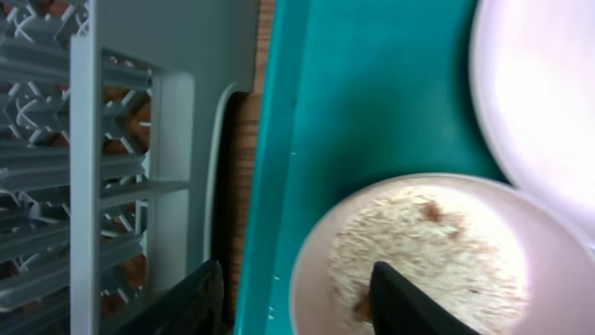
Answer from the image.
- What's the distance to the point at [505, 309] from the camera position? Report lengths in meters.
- ~0.14 m
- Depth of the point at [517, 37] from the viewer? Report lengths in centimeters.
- ~14 cm
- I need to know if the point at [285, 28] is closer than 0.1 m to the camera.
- No
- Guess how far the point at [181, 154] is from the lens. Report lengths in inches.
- ~6 in
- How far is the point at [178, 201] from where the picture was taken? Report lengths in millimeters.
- ~143 mm
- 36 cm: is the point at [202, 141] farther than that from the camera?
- No
